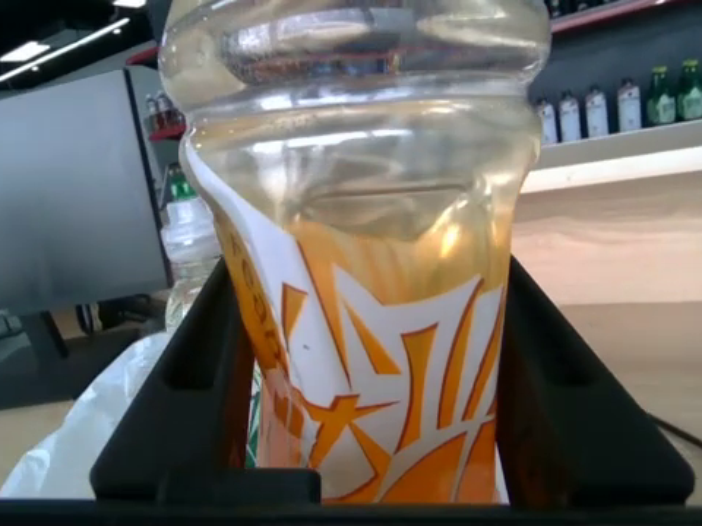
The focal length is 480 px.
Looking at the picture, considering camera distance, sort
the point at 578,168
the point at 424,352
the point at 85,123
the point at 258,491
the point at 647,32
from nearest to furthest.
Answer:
the point at 258,491, the point at 424,352, the point at 578,168, the point at 85,123, the point at 647,32

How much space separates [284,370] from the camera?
0.086 metres

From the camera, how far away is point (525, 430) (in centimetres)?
8.3

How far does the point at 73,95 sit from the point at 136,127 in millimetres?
91

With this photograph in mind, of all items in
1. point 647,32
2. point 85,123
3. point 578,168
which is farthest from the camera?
point 647,32

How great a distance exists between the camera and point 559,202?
1.690 ft

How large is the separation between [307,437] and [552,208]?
0.495 m

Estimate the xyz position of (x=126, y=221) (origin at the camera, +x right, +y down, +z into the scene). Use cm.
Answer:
(-28.9, -5.3, 59.8)

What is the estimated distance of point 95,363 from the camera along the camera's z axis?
2.132 feet

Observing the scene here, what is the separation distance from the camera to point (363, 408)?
0.277 ft

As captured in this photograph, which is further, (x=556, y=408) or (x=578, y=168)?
(x=578, y=168)

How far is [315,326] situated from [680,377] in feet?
1.392

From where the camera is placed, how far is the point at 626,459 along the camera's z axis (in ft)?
0.222

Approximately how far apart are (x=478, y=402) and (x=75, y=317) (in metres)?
0.831

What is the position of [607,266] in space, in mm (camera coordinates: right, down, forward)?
(274, 4, 520)

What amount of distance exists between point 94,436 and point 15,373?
0.534 meters

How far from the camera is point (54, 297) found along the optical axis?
623 millimetres

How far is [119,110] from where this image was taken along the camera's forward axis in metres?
0.577

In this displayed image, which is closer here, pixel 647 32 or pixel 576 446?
pixel 576 446

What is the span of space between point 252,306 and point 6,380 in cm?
75.6

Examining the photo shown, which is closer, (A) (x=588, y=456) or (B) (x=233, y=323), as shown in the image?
(A) (x=588, y=456)

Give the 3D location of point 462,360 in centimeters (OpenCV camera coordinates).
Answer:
(2.0, 1.7, 8.5)

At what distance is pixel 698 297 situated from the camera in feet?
1.621
